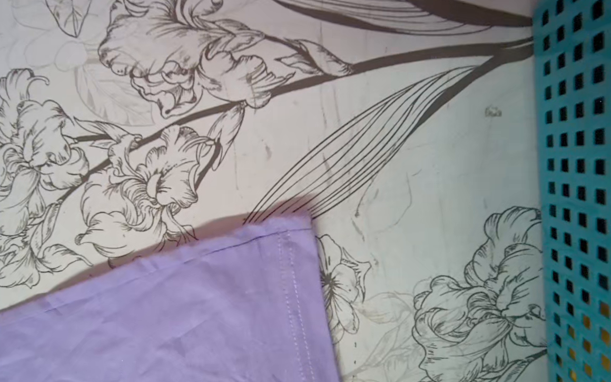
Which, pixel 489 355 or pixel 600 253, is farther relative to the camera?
pixel 489 355

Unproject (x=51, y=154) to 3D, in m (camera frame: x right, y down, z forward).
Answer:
(-0.158, -0.022, 0.201)

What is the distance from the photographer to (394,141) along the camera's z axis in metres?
0.212

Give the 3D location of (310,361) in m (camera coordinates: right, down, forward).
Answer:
(0.002, 0.097, 0.211)

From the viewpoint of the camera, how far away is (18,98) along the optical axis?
0.198 m

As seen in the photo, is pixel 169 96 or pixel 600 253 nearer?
pixel 600 253

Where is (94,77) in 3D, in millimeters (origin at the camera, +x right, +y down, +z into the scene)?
(-126, -63, 201)

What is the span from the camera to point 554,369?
205mm

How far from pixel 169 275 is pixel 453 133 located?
0.588 feet

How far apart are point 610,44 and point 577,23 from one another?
3.0 centimetres

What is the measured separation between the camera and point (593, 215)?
16.2cm

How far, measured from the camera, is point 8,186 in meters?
0.200

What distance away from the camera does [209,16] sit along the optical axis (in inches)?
8.01

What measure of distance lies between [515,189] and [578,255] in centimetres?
4.9

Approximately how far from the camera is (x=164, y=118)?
20.4cm

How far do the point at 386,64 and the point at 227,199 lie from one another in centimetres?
11.2

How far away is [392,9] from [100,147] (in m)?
0.180

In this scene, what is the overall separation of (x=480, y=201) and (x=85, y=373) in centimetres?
26.3

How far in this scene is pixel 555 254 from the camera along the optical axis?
20.1 centimetres

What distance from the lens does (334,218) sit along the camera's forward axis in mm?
212
